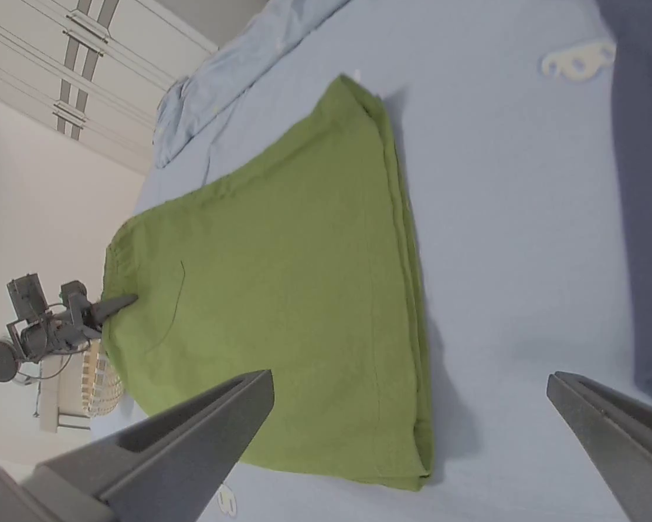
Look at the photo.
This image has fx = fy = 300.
point (300, 401) to point (581, 329) dist (cm):
15.7
point (435, 240) to point (277, 332) dist (cm):
12.8
point (228, 192) to point (340, 205) dist (cm):
19.3
farther of point (435, 240) and point (340, 205):
point (340, 205)
range offset point (300, 401) behind point (581, 329) (cm):
8.8
point (277, 332) camera range (cm):
21.9
point (228, 192) observed depth (cm):
35.5
camera range to point (223, 138) (cm):
52.8
